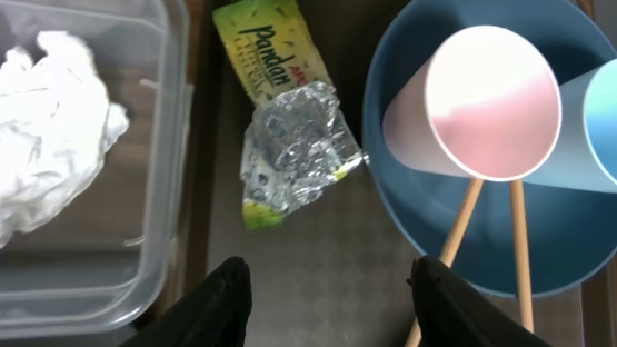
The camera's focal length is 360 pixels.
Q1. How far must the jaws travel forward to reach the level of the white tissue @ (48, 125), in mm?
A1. Roughly 104mm.

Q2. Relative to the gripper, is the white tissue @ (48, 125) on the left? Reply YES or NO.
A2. YES

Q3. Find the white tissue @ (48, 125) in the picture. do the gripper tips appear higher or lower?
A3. Lower.

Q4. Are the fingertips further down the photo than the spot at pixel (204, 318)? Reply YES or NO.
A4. NO.

